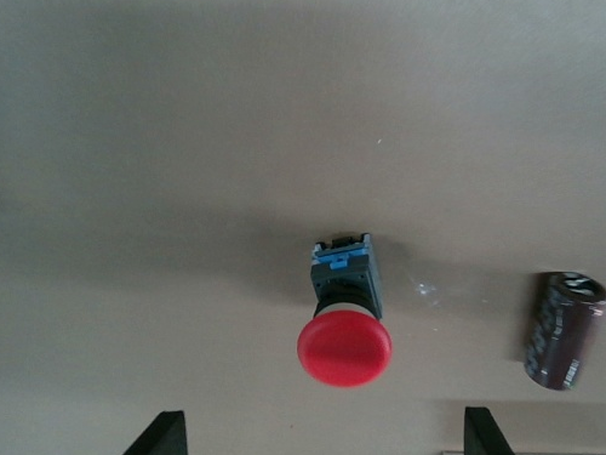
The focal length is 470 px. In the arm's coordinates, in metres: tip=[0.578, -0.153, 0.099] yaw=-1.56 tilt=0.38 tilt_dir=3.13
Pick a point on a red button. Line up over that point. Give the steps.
Red button: pixel (344, 346)
Spot straight below the gripper: (332, 359)
Offset right in the image ≈ 0.005 m
Offset up in the image ≈ 0.007 m
Image right, in the arm's axes = (cos(yaw), sin(yaw)) = (cos(-1.56), sin(-1.56)) = (0.011, -1.000)
Image up, in the arm's axes = (-sin(yaw), cos(yaw)) = (1.000, 0.011)
Move = offset right × image right + offset up × image up = 0.005 × (0.011, -1.000) + 0.007 × (1.000, 0.011) = (0.007, -0.005) m
New position = tip + move = (0.578, -0.153) + (0.007, -0.005) = (0.585, -0.158) m
Distance to move = √(0.007² + (-0.005)²) = 0.009 m
Already lined up (within 0.02 m)? 0.009 < 0.02, so yes
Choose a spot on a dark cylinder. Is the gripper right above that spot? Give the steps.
Dark cylinder: pixel (570, 303)
Spot straight below the gripper: (332, 359)
Offset right in the image ≈ 0.121 m
Offset up in the image ≈ -0.010 m, after correcting for the viewing angle (in raw pixels, the point is above the landing spot)
Image right, in the arm's axes = (cos(yaw), sin(yaw)) = (cos(-1.56), sin(-1.56)) = (0.011, -1.000)
Image up, in the arm's axes = (-sin(yaw), cos(yaw)) = (1.000, 0.011)
Move = offset right × image right + offset up × image up = 0.121 × (0.011, -1.000) + (-0.010) × (1.000, 0.011) = (-0.009, -0.121) m
New position = tip + move = (0.578, -0.153) + (-0.009, -0.121) = (0.569, -0.274) m
Distance to move = √((-0.009)² + (-0.121)²) = 0.121 m
Lined up (within 0.02 m)? 0.121 ≥ 0.02, so no
